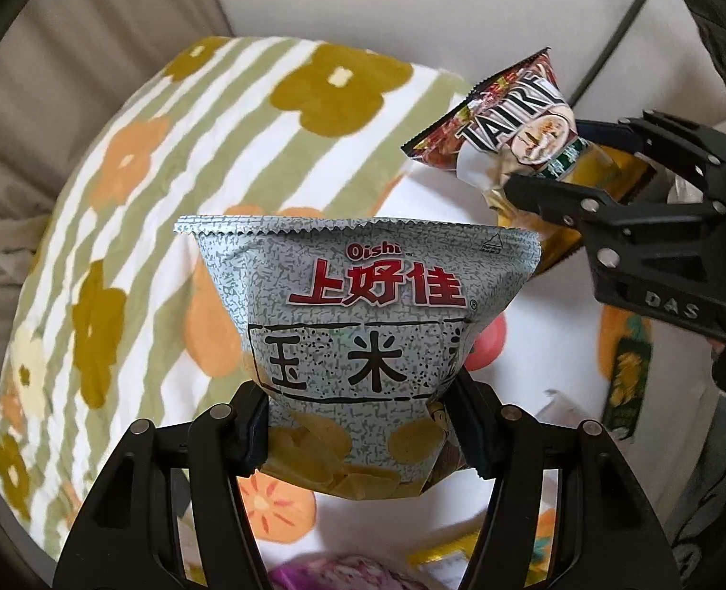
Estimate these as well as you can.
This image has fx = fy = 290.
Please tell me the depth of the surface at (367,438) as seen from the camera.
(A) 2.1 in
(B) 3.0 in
B
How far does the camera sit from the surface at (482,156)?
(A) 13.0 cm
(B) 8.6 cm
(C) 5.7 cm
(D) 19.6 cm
A
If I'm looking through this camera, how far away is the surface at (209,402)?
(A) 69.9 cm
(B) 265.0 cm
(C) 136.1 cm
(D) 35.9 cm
D
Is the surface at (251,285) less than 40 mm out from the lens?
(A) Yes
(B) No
B
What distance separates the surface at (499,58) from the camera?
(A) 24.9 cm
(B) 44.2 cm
B
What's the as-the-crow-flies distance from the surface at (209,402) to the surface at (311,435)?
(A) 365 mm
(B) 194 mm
A
